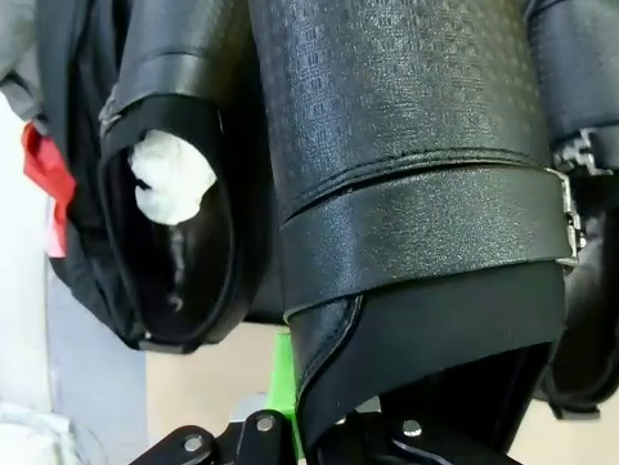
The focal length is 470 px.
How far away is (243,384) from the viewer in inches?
14.66

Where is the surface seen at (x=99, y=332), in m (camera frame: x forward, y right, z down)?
(1.405, -0.689, 0.330)

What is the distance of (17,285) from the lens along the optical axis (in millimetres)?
1462

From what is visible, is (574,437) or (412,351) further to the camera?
(574,437)

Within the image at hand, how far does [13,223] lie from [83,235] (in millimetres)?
948

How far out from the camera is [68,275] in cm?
84.0

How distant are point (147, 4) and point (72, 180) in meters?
0.64

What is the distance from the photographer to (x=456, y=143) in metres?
0.09

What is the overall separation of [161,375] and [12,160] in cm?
150.7

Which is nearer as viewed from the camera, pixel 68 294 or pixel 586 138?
pixel 586 138

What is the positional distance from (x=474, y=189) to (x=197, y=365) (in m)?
0.34

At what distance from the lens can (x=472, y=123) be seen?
0.09 m

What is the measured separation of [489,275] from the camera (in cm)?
8.8

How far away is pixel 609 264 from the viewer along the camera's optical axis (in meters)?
0.22

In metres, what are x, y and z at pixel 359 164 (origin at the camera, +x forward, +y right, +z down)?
(0.094, 0.010, -0.014)

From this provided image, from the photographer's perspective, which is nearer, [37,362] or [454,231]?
[454,231]

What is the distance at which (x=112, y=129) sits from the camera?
0.20 metres

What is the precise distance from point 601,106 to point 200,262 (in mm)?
217

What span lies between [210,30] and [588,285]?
0.761 feet

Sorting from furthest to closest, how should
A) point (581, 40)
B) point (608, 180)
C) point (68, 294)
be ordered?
point (68, 294) → point (581, 40) → point (608, 180)

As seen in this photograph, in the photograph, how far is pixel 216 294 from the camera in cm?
24.6

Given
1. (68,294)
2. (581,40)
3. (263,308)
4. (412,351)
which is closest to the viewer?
(412,351)

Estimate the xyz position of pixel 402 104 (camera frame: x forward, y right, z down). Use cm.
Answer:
(9.2, 1.9, -2.6)
